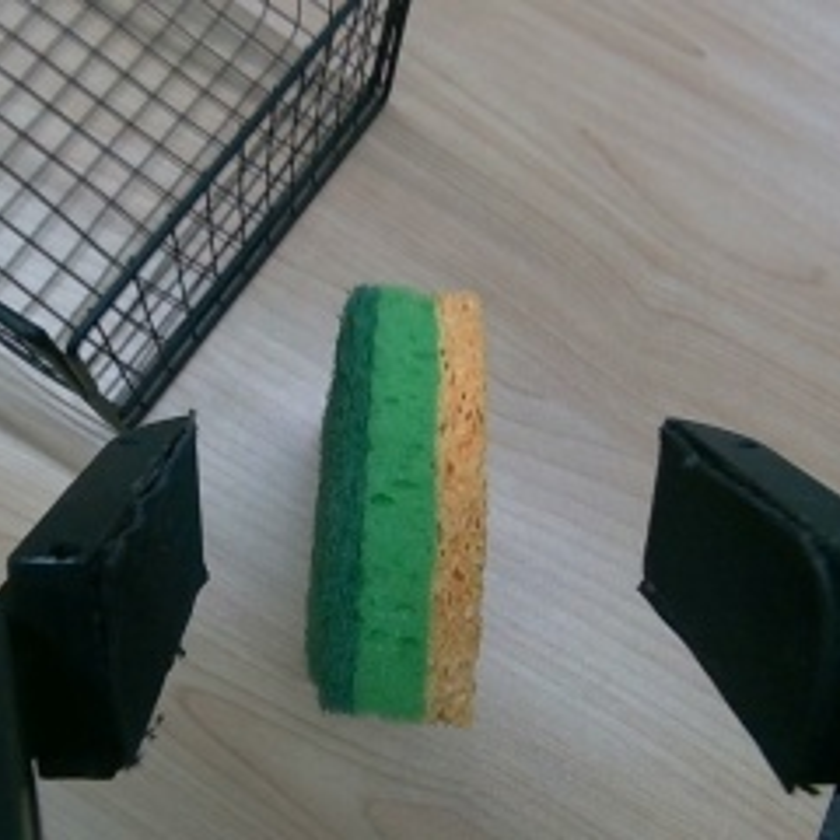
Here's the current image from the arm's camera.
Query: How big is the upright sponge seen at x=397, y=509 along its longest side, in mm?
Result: 74 mm
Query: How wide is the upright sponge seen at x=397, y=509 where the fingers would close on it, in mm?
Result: 28 mm
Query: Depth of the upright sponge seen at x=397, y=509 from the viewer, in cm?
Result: 12.4 cm
